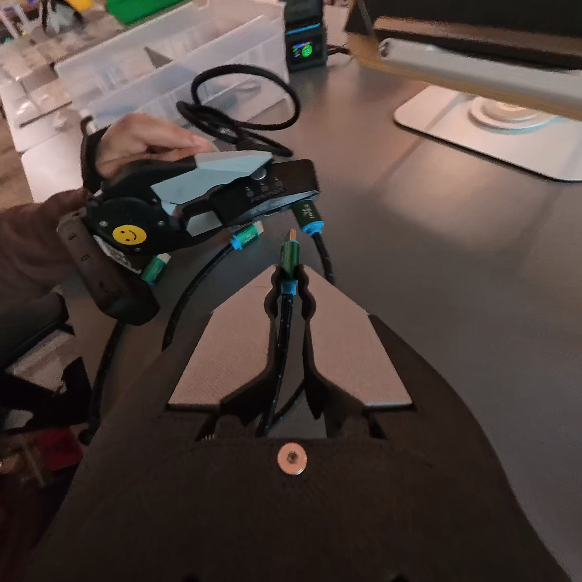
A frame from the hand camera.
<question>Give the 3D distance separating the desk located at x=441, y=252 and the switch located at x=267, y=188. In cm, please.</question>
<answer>16.7 cm</answer>
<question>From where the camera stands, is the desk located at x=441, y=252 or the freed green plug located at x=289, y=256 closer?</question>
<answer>the freed green plug</answer>
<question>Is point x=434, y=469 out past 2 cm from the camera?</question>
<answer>yes</answer>
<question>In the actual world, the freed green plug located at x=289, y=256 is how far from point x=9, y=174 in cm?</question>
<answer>338.2 cm</answer>
